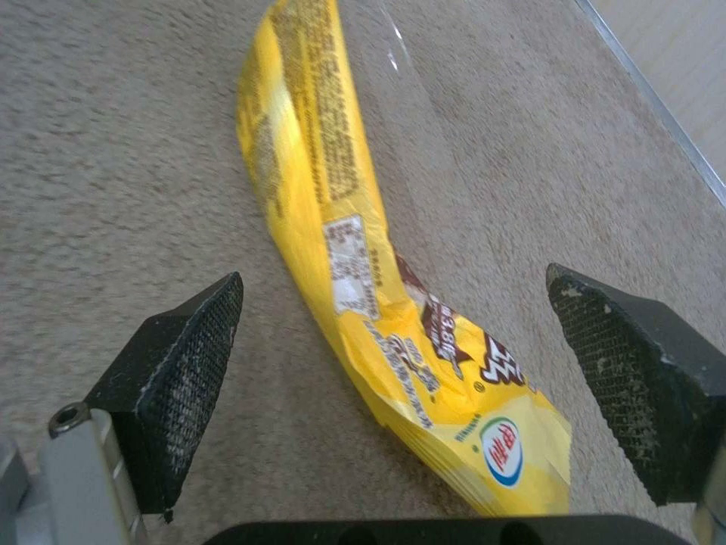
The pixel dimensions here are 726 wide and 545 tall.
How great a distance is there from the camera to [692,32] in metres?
0.442

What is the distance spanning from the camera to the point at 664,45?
46.9 centimetres
